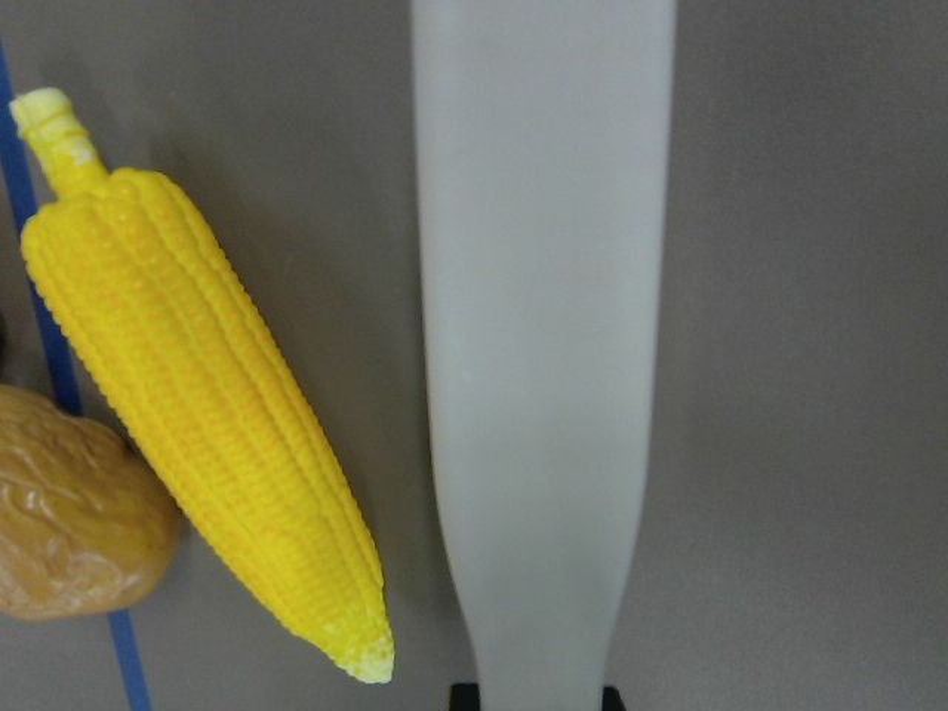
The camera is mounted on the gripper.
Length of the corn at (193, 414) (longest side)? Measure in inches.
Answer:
8.3in
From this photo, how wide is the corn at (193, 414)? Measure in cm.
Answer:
4.8cm
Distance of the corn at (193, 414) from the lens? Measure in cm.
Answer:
19.4cm
